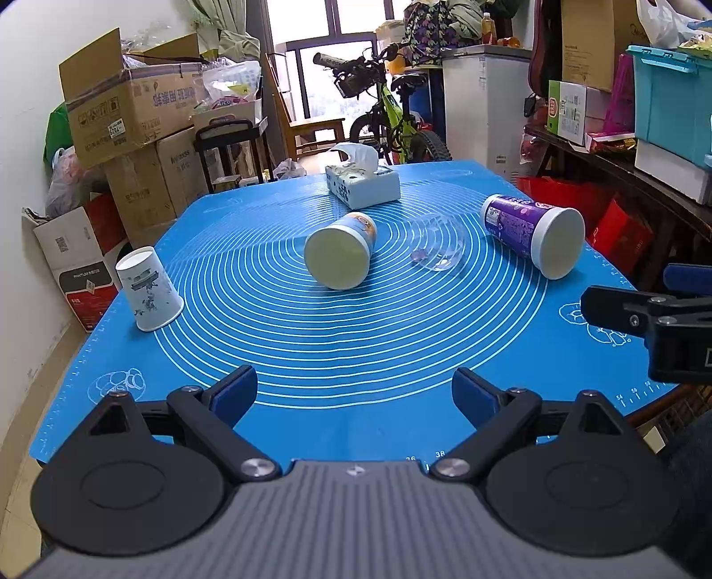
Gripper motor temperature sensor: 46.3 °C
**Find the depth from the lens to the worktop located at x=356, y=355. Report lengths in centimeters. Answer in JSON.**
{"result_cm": 26.4}

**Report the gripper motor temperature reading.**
46.3 °C

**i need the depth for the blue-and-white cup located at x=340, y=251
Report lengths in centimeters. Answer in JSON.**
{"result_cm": 31.5}

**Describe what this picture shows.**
A black gripper faces a table covered with a blue mat marked with white curved lines, holding several cups and a tissue box, with cardboard boxes and a bicycle in the cluttered room behind.

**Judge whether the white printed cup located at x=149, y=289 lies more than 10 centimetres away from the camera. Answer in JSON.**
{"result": true}

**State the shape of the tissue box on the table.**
The tissue box is rectangular.

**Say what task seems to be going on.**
The gripper seems to be getting ready to pick up or rearrange the cups on the table.

